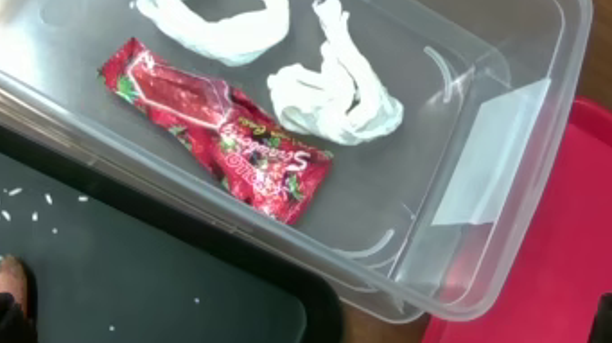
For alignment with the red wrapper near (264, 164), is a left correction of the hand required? Yes.
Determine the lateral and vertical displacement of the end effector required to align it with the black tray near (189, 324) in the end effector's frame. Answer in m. Left 0.064 m and down 0.160 m.
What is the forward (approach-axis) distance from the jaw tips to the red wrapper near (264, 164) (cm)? About 20.7 cm.
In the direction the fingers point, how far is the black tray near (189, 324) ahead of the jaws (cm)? About 15.7 cm.
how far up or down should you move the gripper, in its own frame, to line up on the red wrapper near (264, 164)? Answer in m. Down 0.092 m.
